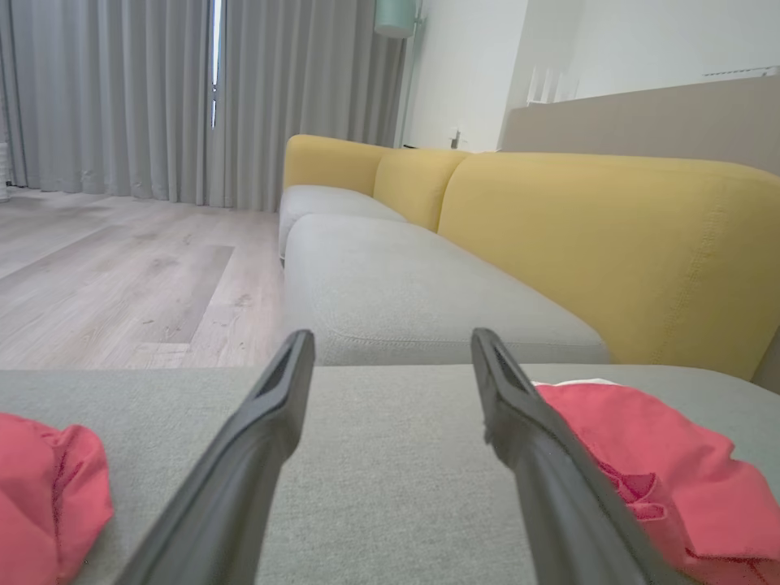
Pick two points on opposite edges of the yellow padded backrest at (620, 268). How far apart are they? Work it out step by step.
Physical size ≈ 40.8 cm
Edges: (610, 350), (635, 158)
Size in pixels = √((635 - 610)² + (350 - 158)²) = 194 px
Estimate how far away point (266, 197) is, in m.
3.417
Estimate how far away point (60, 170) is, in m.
2.931
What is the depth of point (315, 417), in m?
0.318
